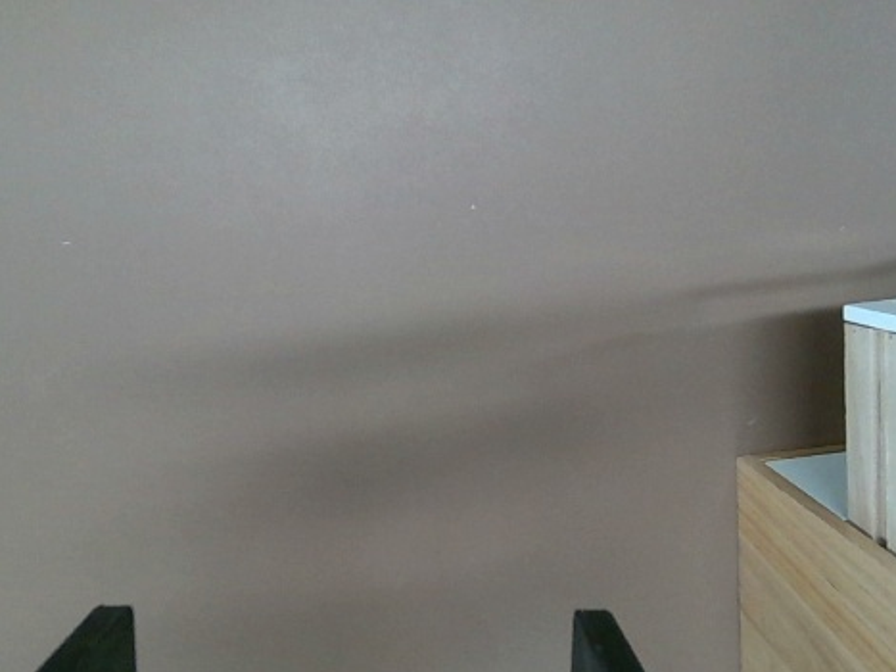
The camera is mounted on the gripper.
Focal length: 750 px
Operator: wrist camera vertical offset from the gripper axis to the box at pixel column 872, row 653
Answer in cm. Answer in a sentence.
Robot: Jog 12.6 cm down.
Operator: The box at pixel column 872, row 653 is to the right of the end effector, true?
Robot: yes
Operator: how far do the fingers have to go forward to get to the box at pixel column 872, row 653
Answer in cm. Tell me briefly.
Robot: Around 22.7 cm to go.
